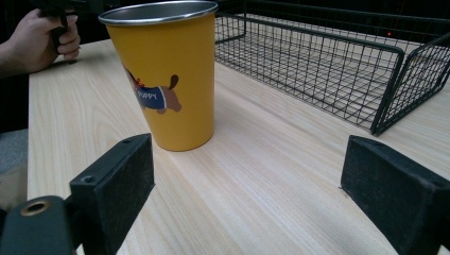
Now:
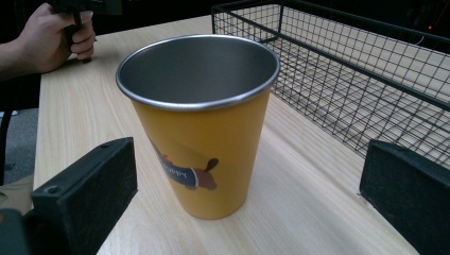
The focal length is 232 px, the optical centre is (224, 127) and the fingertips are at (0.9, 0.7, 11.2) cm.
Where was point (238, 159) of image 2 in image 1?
[194, 80]
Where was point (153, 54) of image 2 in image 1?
[129, 12]
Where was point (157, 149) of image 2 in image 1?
[131, 75]
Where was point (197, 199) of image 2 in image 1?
[168, 127]
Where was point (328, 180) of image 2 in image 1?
[280, 120]
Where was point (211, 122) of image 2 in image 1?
[167, 36]
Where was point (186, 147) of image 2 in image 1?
[151, 64]
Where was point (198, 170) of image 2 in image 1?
[164, 88]
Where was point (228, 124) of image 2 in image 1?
[180, 40]
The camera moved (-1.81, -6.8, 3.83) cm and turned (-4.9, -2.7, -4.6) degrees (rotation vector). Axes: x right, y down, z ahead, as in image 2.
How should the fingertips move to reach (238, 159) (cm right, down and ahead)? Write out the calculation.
In image 1: (194, 80)
Lens distortion: small
With the camera's turn undone = (194, 80) rotated by (4.9, 2.7, 4.6) degrees = (209, 57)
Parallax in y = 57 - 159 = -102 px
Pixels from centre = 57 - 127 = -70 px
Depth = (focal length * move down - pixels from centre * move ahead) / parallax = (232 * (-6.8) - (-70) * 3.83) / (-102) = (-1577.6 - (-268.1)) / (-102) = -1309.5 / (-102) = 12.8 cm
Right of the camera = (x - centre x) * depth / focal length = (238 - 224) * 12.8 / 232 = 0.8 cm
Down from the camera = (y - centre y) * depth / focal length = (159 - 127) * 12.8 / 232 = 1.8 cm
Offset = (right, down, depth) - fingertips = (0.8, 1.8, 12.8) - (0.9, 0.7, 11.2) = (-0.1, 1.1, 1.6) cm
Between the fingers? maybe
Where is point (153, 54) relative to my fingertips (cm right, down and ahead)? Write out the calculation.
In image 1: (129, 12)
Lens distortion: small
With the camera's turn undone = (129, 12) rotated by (4.9, 2.7, 4.6) degrees = (148, -19)
Parallax in y = -19 - 54 = -73 px
Pixels from centre = -19 - 127 = -146 px
Depth = (focal length * move down - pixels from centre * move ahead) / parallax = (232 * (-6.8) - (-146) * 3.83) / (-73) = (-1577.6 - (-559.18)) / (-73) = -1018.42 / (-73) = 14.0 cm
Right of the camera = (x - centre x) * depth / focal length = (153 - 224) * 14.0 / 232 = -4.3 cm
Down from the camera = (y - centre y) * depth / focal length = (54 - 127) * 14.0 / 232 = -4.4 cm
Offset = (right, down, depth) - fingertips = (-4.3, -4.4, 14.0) - (0.9, 0.7, 11.2) = (-5.2, -5.1, 2.8) cm
Between the fingers? no
